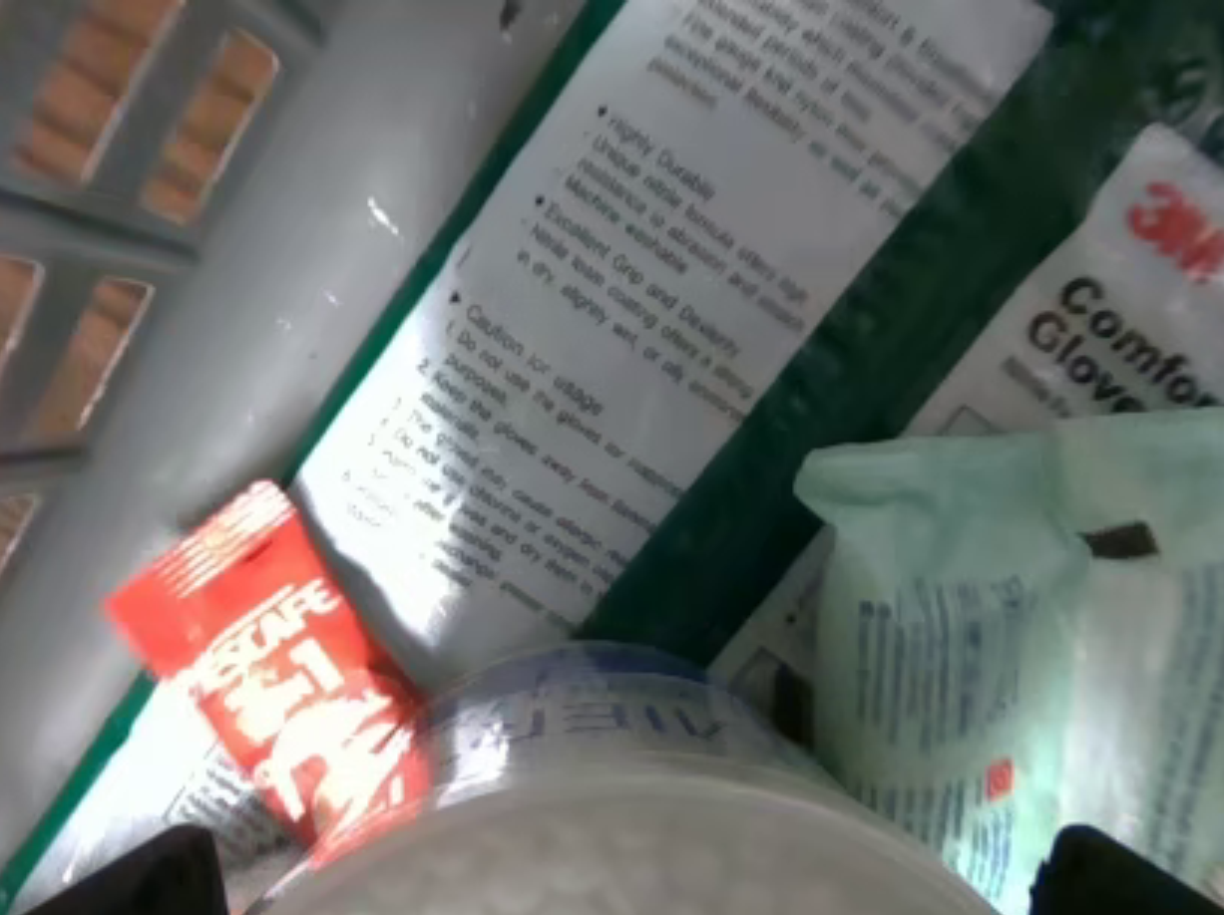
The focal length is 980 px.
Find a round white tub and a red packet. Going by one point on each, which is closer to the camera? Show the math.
Round white tub: at (609, 853), depth ≈ 7.3 cm
Red packet: at (264, 674), depth ≈ 14.8 cm
Depths: 7.3 < 14.8
Closer: round white tub
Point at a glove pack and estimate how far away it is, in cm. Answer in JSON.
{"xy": [1177, 330], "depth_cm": 14.1}
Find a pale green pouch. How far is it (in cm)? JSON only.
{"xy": [1057, 659], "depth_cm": 13.0}
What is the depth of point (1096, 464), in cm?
12.9
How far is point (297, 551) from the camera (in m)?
0.149
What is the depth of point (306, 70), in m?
0.137
